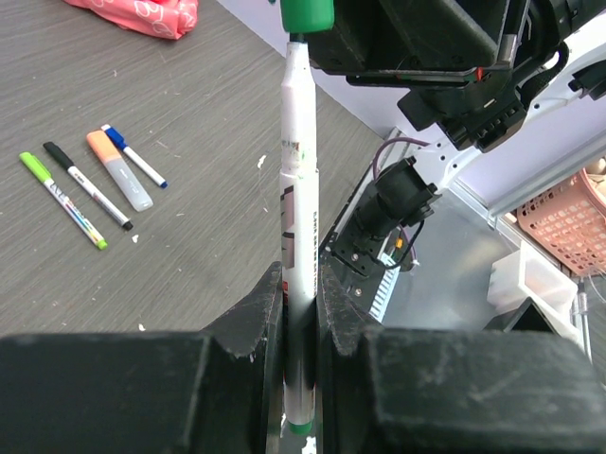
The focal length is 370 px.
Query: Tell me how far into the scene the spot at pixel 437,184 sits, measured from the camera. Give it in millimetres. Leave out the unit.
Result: 488
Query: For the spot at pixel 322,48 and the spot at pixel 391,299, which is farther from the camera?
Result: spot at pixel 391,299
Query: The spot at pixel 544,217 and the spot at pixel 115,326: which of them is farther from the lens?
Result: spot at pixel 544,217
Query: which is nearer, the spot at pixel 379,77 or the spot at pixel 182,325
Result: spot at pixel 379,77
